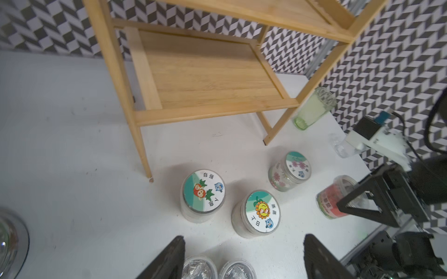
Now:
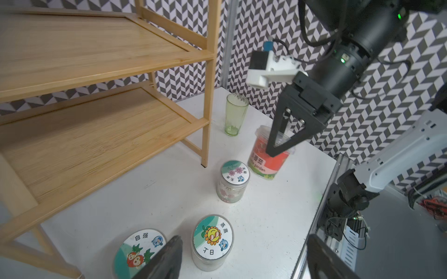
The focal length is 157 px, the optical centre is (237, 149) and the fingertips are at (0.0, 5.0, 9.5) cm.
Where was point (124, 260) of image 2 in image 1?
[192, 187]
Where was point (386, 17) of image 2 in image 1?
out of view
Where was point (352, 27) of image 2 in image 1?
out of view
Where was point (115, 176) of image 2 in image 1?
[215, 115]
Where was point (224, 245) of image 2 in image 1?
[269, 224]
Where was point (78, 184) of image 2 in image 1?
[190, 107]
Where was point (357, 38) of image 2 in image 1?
out of view
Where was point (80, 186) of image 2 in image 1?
[191, 110]
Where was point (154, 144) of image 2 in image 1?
[249, 103]
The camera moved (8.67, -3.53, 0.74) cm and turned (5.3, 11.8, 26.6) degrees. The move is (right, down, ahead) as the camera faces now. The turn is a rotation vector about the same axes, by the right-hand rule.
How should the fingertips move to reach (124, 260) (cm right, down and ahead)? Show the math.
Match in image 1: (192, 187)
Lens distortion: small
Corrected for the turn = (192, 187) rotated by (-5.3, -11.8, -26.6) degrees = (182, 232)
Disparity in x = 182 - 124 = 58 px
Pixels from centre = 182 - 237 = -55 px
Depth = (focal length × move right - pixels from centre × move ahead) / disparity = (157 × 8.67 - (-55) × 0.74) / 58 = (1361.19 - (-40.7)) / 58 = 1401.89 / 58 = 24.2 cm
Right of the camera ≈ -17.7 cm
Down from the camera ≈ 16.1 cm
Offset = (right, down, depth) - fingertips = (-17.7, 16.1, 24.2) - (0.0, 5.0, 9.5) = (-17.7, 11.1, 14.7) cm
Between the fingers? no
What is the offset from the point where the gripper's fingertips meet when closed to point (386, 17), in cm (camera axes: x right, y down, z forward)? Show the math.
Match in image 1: out of view, so can't triangulate
Depth by eye ≈ 16.3 cm
Right of the camera ≈ 15.4 cm
Down from the camera ≈ -13.1 cm
Offset = (right, down, depth) - fingertips = (15.4, -13.1, 16.3) - (0.0, 5.0, 9.5) = (15.4, -18.1, 6.8) cm
Between the fingers? no
